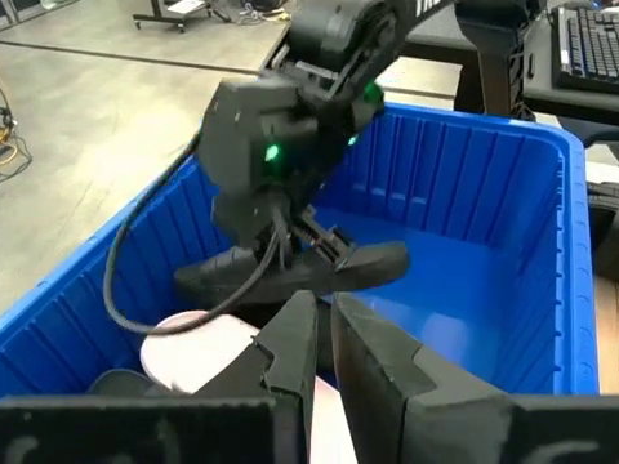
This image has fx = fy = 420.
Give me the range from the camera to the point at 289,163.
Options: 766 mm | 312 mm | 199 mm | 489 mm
312 mm
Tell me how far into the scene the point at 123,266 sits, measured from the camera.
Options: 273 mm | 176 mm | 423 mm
423 mm
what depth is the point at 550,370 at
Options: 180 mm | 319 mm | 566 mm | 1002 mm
319 mm
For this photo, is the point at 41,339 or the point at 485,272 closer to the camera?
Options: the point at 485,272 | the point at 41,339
the point at 41,339
